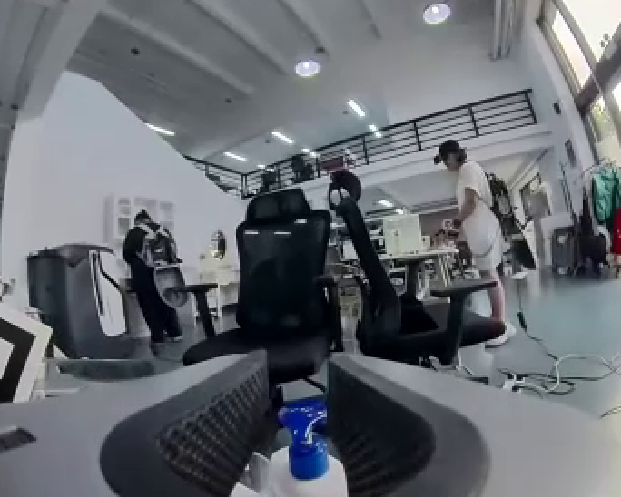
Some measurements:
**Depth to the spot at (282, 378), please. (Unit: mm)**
834 mm

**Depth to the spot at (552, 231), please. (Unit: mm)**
4358 mm

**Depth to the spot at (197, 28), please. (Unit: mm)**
4865 mm

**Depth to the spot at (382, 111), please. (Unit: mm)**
6372 mm

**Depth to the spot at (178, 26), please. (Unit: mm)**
4681 mm

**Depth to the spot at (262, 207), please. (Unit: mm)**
1439 mm

